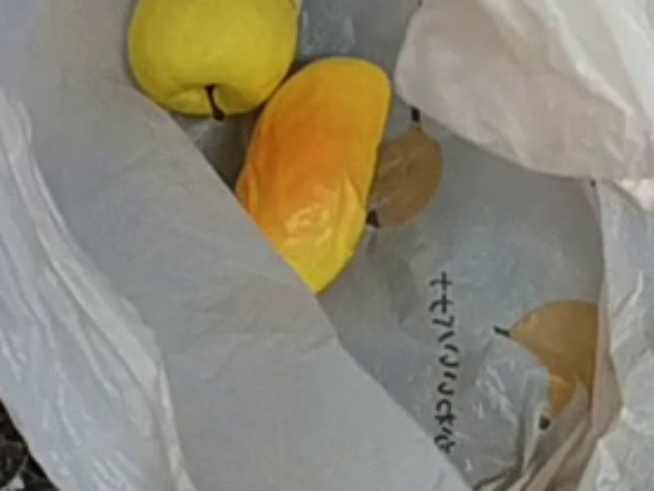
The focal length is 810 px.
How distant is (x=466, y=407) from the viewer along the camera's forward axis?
308 millimetres

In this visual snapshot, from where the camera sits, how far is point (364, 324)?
0.334m

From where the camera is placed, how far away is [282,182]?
29.5cm

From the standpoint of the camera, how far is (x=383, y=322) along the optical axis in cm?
33.2

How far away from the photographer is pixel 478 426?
11.95 inches
